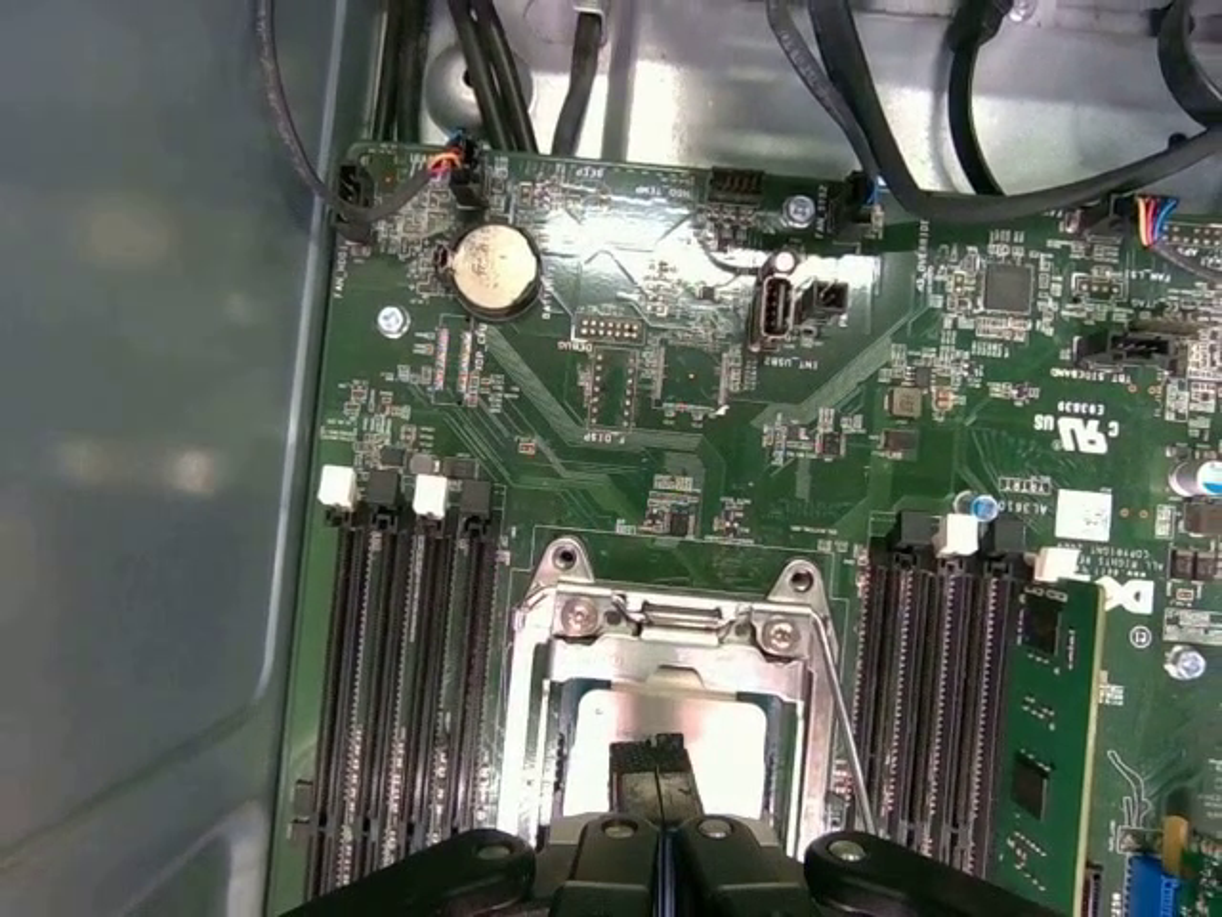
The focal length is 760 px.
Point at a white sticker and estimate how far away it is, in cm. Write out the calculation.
Position in the image: (1083, 511)
Edges: (1057, 514), (1110, 517)
Apparent size = sqrt((1110 - 1057)**2 + (517 - 514)**2) = 53 px
True size ~ 1.3 cm
Distance from the camera = focal length * true size / apparent size = 760 * 1.3 / 53 = 18.6 cm
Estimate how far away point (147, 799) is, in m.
0.130
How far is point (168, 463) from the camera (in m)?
0.128
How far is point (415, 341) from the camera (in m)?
0.182
